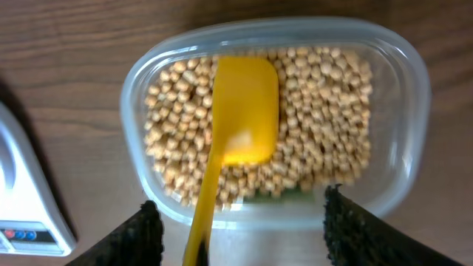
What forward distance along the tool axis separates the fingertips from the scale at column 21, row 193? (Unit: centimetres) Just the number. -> 11.8
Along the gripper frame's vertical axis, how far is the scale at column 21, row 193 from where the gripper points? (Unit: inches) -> down 3.3
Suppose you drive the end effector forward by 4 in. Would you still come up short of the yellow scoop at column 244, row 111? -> nope
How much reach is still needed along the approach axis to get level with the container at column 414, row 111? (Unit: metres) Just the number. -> 0.042
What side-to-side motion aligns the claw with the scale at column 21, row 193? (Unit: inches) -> left 8.4
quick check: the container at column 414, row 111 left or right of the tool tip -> right
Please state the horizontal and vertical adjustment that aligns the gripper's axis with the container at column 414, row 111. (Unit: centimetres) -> right 9.0 / up 3.1
